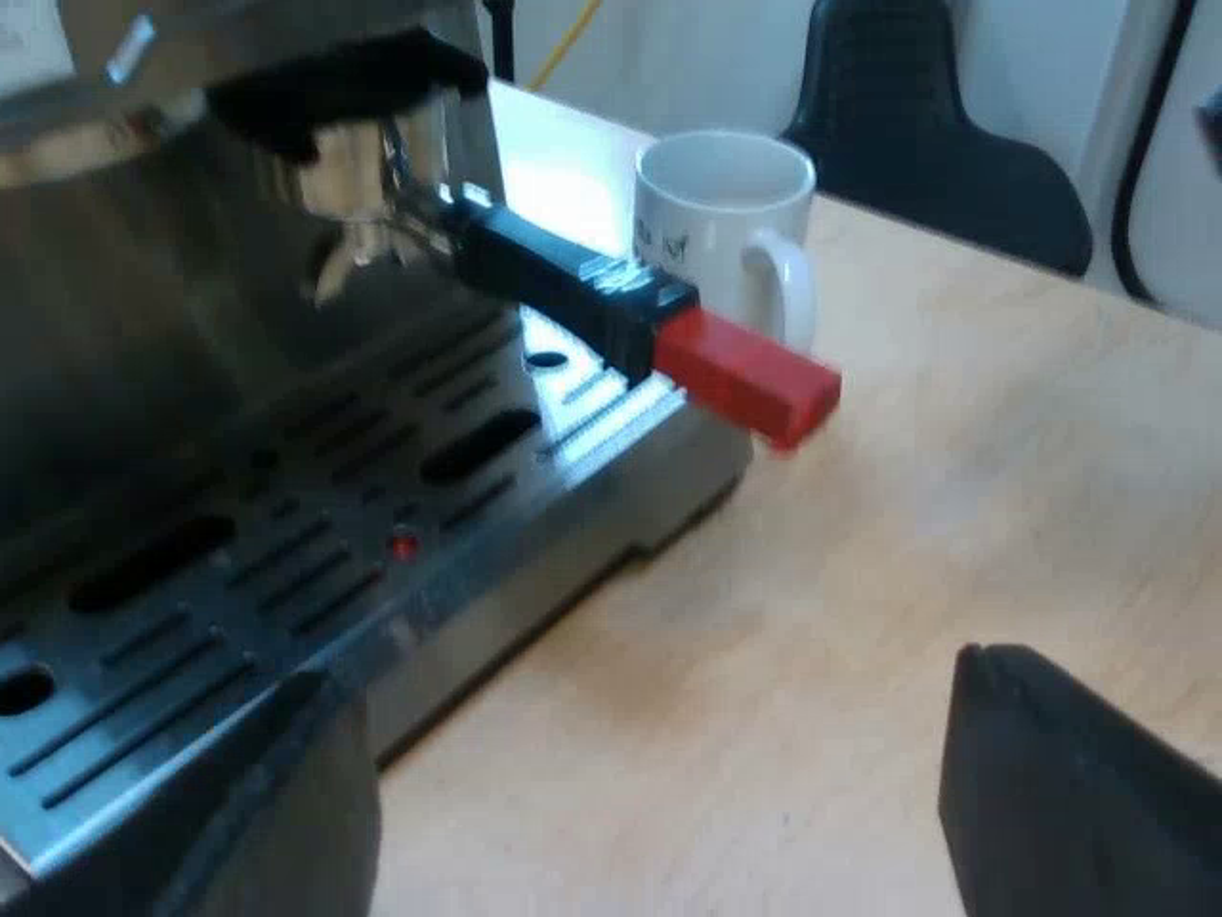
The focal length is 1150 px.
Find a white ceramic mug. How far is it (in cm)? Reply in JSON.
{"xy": [716, 230], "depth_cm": 49.6}
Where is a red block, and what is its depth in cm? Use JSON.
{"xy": [745, 377], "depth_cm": 28.3}
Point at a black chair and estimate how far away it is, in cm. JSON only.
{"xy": [936, 134], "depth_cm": 115.1}
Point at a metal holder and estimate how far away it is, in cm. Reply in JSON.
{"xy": [363, 182], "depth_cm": 33.4}
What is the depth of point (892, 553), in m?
0.468
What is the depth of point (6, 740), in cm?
31.3
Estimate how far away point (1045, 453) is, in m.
0.521
